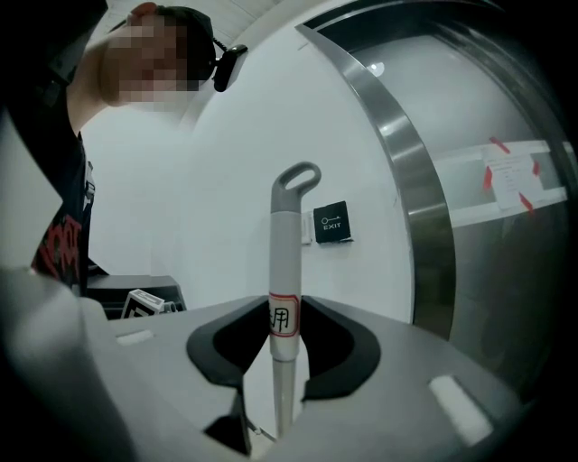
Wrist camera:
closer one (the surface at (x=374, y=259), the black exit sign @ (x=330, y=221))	The surface at (x=374, y=259)
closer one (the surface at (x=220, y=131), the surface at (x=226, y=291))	The surface at (x=226, y=291)
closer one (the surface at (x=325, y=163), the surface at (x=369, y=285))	The surface at (x=369, y=285)
